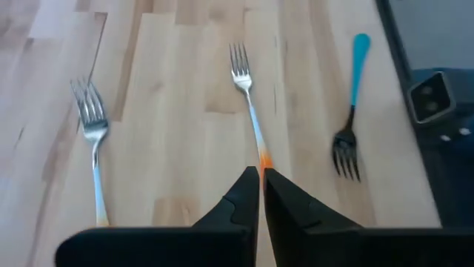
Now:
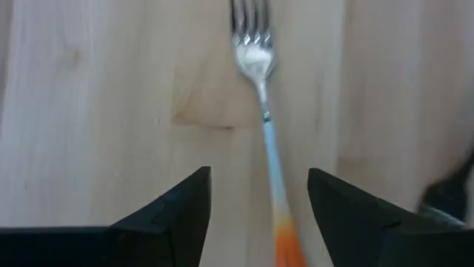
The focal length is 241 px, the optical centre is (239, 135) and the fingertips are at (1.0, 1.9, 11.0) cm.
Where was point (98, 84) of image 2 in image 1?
[169, 96]
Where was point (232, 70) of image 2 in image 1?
[232, 86]
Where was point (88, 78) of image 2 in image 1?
[165, 93]
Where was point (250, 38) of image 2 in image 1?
[240, 73]
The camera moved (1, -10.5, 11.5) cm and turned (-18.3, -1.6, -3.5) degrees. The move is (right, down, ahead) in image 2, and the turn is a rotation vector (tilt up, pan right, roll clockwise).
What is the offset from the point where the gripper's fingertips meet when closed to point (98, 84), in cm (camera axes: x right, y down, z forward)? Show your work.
Match in image 1: (169, 96)
Lens distortion: small
With the camera's turn undone = (169, 96) rotated by (18.3, 1.6, 3.5) degrees = (174, 6)
Parallax in y = 6 − 84 = -78 px
Pixels from centre = 6 − 135 = -129 px
Depth = (focal length × move down − pixels from centre × move ahead) ÷ parallax = (241 × (-10.5) − (-129) × 11.5) ÷ (-78) = (-2530.5 − (-1483.5)) ÷ (-78) = -1047 ÷ (-78) = 13.4 cm
Right of the camera = (x − centre x) × depth ÷ focal length = (98 − 239) × 13.4 ÷ 241 = -7.8 cm
Down from the camera = (y − centre y) × depth ÷ focal length = (84 − 135) × 13.4 ÷ 241 = -2.8 cm
From the fingertips = (right, down, depth) − fingertips = (-7.8, -2.8, 13.4) − (1.0, 1.9, 11.0) = (-8.8, -4.7, 2.4) cm
Would the fingertips close on that exact spot? no
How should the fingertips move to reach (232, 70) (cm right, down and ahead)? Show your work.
Match in image 1: (232, 86)
Lens distortion: small
With the camera's turn undone = (232, 86) rotated by (18.3, 1.6, 3.5) degrees = (244, -3)
Parallax in y = -3 − 70 = -73 px
Pixels from centre = -3 − 135 = -138 px
Depth = (focal length × move down − pixels from centre × move ahead) ÷ parallax = (241 × (-10.5) − (-138) × 11.5) ÷ (-73) = (-2530.5 − (-1587)) ÷ (-73) = -943.5 ÷ (-73) = 12.9 cm
Right of the camera = (x − centre x) × depth ÷ focal length = (232 − 239) × 12.9 ÷ 241 = -0.4 cm
Down from the camera = (y − centre y) × depth ÷ focal length = (70 − 135) × 12.9 ÷ 241 = -3.5 cm
From the fingertips = (right, down, depth) − fingertips = (-0.4, -3.5, 12.9) − (1.0, 1.9, 11.0) = (-1.4, -5.4, 1.9) cm
Would the fingertips close on that exact spot? no
